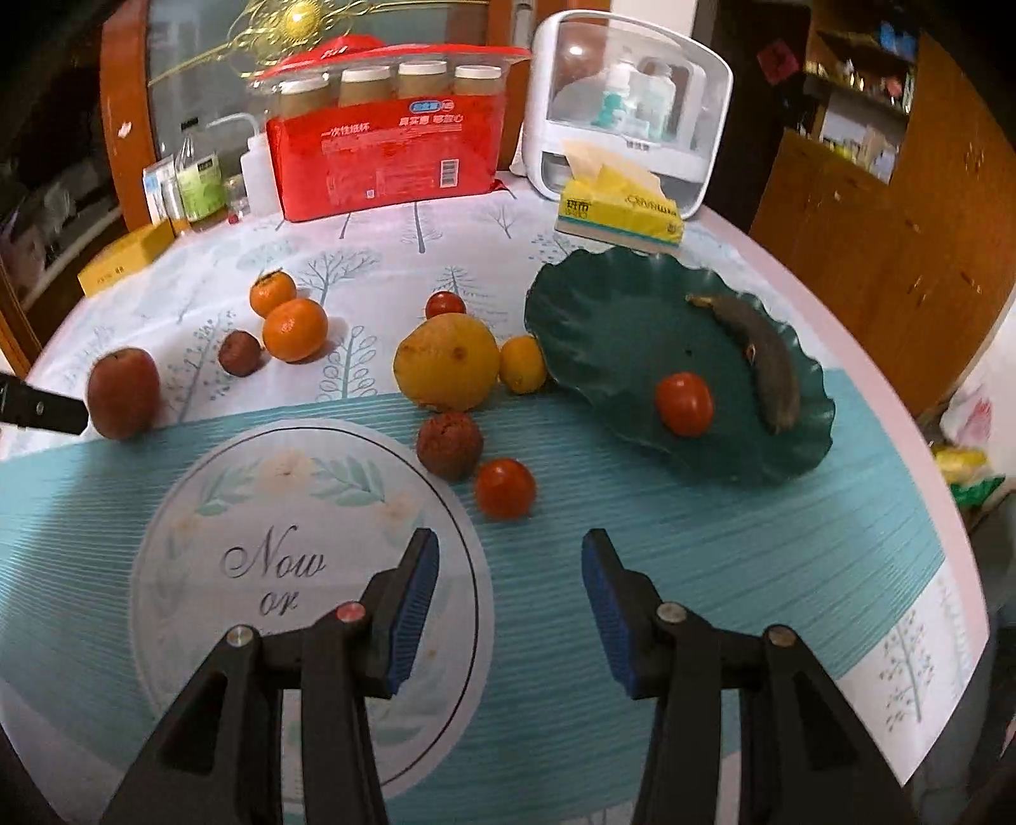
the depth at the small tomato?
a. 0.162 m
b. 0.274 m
a
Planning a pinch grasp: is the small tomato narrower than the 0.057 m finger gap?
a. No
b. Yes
b
